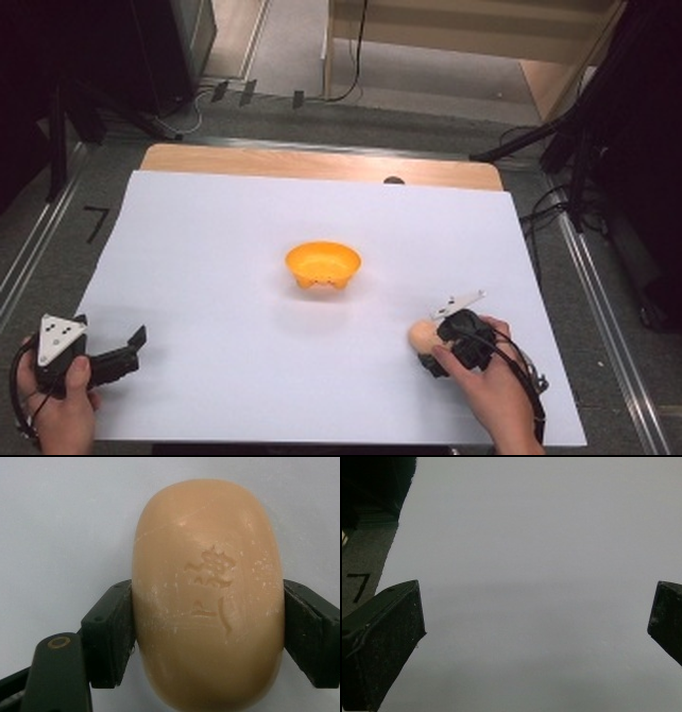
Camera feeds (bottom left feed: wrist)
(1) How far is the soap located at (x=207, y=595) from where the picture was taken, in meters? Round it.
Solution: 0.07 meters
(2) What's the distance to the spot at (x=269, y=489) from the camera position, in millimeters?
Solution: 103 millimeters
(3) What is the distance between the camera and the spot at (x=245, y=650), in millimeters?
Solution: 70 millimeters
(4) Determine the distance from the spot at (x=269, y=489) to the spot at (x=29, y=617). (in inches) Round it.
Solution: 5 inches
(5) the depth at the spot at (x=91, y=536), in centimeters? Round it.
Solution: 11 centimeters
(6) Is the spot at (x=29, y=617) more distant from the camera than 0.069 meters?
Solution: yes
